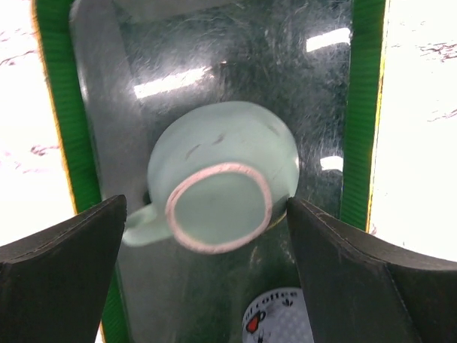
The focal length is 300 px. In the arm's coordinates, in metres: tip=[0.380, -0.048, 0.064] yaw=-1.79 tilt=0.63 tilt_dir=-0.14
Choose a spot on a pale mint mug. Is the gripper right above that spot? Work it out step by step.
Pale mint mug: pixel (219, 181)
Spot straight below the gripper: (205, 202)
Error right in the picture ≈ 0.008 m
Error up in the picture ≈ 0.016 m
Picture right, in the arm's axes = (cos(yaw), sin(yaw)) = (cos(-1.79), sin(-1.79)) = (-0.217, -0.976)
Picture up, in the arm's axes = (-sin(yaw), cos(yaw)) = (0.976, -0.217)
Move = error right * picture right + error up * picture up = 0.008 * (-0.217, -0.976) + 0.016 * (0.976, -0.217) = (0.014, -0.011) m
New position = tip + move = (0.380, -0.048) + (0.014, -0.011) = (0.394, -0.059) m
Distance to move = sqrt(0.014^2 + (-0.011)^2) = 0.018 m
Lined up (within 0.02 m)? 0.018 < 0.02, so yes
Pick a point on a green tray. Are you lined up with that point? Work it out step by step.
Green tray: pixel (54, 117)
Spot straight below the gripper: (205, 202)
Error right in the picture ≈ -0.090 m
Error up in the picture ≈ 0.041 m
Picture right, in the arm's axes = (cos(yaw), sin(yaw)) = (cos(-1.79), sin(-1.79)) = (-0.217, -0.976)
Picture up, in the arm's axes = (-sin(yaw), cos(yaw)) = (0.976, -0.217)
Move = error right * picture right + error up * picture up = -0.090 * (-0.217, -0.976) + 0.041 * (0.976, -0.217) = (0.060, 0.079) m
New position = tip + move = (0.380, -0.048) + (0.060, 0.079) = (0.440, 0.031) m
Distance to move = sqrt(0.060^2 + 0.079^2) = 0.099 m
Lined up (within 0.02 m)? 0.099 >= 0.02, so no
